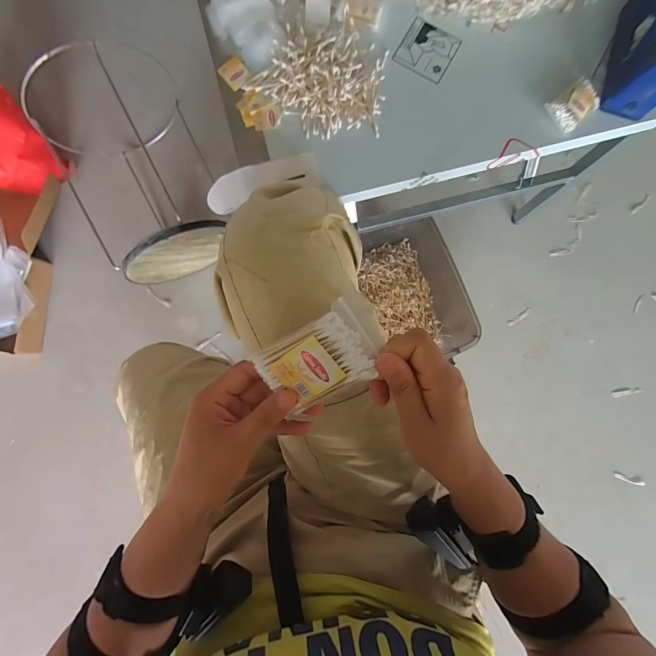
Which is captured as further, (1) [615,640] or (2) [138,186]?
(2) [138,186]

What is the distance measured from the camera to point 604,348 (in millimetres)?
1022

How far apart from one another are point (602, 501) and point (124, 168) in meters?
1.642

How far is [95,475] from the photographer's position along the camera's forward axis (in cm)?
99.8

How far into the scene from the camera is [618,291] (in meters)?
1.013

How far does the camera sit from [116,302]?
967 millimetres

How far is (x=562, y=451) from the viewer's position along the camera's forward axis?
3.113ft

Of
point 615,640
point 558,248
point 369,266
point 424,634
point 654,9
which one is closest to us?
point 424,634

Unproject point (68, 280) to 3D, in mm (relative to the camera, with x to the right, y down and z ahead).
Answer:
(-727, -133, 947)

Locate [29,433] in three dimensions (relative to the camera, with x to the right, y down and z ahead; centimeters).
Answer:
(-83.7, 29.5, 94.7)

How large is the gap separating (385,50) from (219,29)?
0.271 meters

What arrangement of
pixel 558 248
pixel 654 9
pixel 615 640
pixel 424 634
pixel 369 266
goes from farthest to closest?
pixel 558 248
pixel 369 266
pixel 654 9
pixel 615 640
pixel 424 634

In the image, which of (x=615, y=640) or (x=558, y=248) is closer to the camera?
(x=615, y=640)

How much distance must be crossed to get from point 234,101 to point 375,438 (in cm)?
56.1

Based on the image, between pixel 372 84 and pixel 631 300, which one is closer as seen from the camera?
pixel 372 84

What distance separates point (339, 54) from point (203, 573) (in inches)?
27.33

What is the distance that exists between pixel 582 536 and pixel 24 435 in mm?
1553

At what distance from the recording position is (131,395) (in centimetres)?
52.0

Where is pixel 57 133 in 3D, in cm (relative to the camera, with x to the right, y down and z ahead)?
(-83.0, -59.7, 103.4)

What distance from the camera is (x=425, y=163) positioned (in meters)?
0.657

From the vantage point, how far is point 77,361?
0.969m

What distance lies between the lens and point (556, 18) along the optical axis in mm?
567

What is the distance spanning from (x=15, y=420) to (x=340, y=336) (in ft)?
3.777
